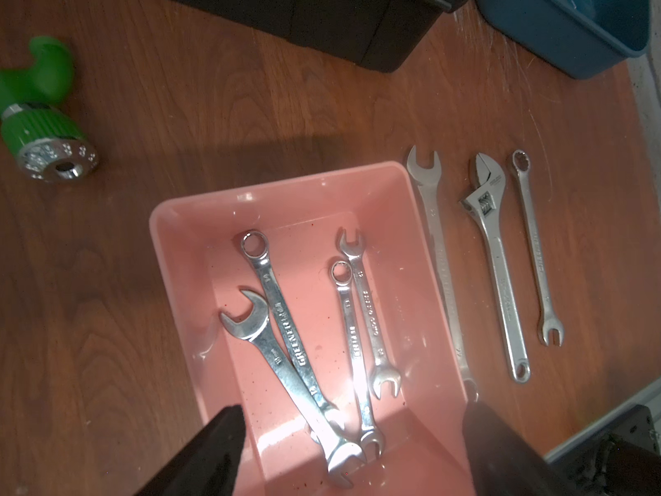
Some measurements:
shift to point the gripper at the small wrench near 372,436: Right by 0.5 in, then down by 6.4 in
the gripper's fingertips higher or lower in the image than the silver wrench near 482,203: Lower
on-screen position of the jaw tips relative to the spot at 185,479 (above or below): Above
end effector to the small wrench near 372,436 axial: 3.5 in
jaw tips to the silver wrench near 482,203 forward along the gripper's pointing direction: 9.5 in
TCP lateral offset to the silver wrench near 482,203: Right by 5.5 in
